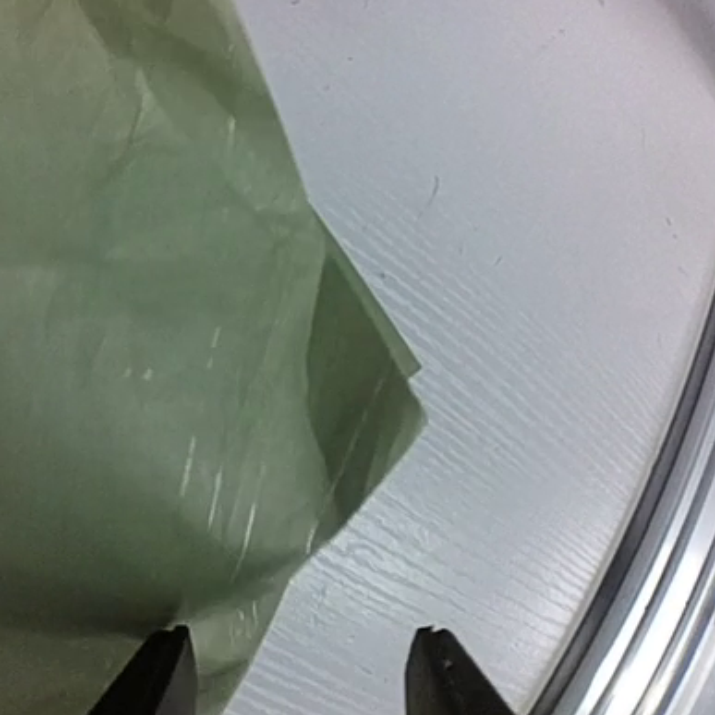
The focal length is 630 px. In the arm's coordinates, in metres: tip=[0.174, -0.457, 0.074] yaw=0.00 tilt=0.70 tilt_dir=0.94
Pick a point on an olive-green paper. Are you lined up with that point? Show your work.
Olive-green paper: pixel (72, 379)
Going straight down, the gripper lands at: (198, 561)
Gap right in the image ~ -0.032 m
Gap up in the image ~ 0.046 m
Image right, in the arm's axes = (cos(yaw), sin(yaw)) = (cos(0.00), sin(0.00)) = (1.000, 0.000)
Image up, in the arm's axes = (-sin(yaw), cos(yaw)) = (0.000, 1.000)
Move = gap right * image right + gap up * image up = -0.032 * (1.000, 0.000) + 0.046 * (0.000, 1.000) = (-0.032, 0.046) m
New position = tip + move = (0.174, -0.457) + (-0.032, 0.046) = (0.142, -0.411) m
Distance to move = sqrt((-0.032)**2 + 0.046**2) = 0.056 m
Lined up (within 0.02 m)? 0.056 >= 0.02, so no
